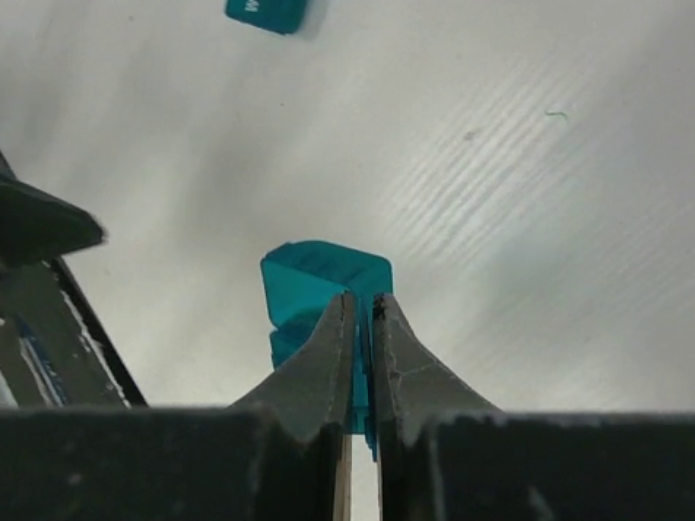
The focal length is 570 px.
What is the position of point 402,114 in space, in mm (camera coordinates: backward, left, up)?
(-266, -26, 69)

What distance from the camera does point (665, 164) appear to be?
20.6 cm

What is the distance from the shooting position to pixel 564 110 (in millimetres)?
225

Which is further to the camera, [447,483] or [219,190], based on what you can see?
[219,190]

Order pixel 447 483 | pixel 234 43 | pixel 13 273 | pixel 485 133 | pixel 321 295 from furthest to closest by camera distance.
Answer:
pixel 13 273 > pixel 234 43 > pixel 485 133 > pixel 321 295 > pixel 447 483

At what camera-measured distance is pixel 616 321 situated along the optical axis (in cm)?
22.1

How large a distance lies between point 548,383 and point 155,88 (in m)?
0.288

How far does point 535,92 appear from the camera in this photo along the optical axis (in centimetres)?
23.1

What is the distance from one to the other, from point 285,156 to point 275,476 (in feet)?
0.920

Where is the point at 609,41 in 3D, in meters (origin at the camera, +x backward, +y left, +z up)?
(-0.213, -0.102, 0.085)

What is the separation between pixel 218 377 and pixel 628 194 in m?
0.249

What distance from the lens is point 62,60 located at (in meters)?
0.414

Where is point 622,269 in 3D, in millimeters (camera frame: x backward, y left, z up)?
(-218, -108, -3)

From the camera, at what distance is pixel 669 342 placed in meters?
0.211

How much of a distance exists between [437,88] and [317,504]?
0.751 feet

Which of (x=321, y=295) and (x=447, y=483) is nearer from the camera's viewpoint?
(x=447, y=483)

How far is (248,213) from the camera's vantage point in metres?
0.324

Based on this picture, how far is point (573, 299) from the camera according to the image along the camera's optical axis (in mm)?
230

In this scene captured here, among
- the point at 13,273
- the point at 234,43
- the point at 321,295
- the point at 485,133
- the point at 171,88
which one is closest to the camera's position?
the point at 321,295

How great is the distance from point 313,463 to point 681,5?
0.226m

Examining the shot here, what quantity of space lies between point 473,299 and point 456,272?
15mm

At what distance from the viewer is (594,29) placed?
21.6 centimetres
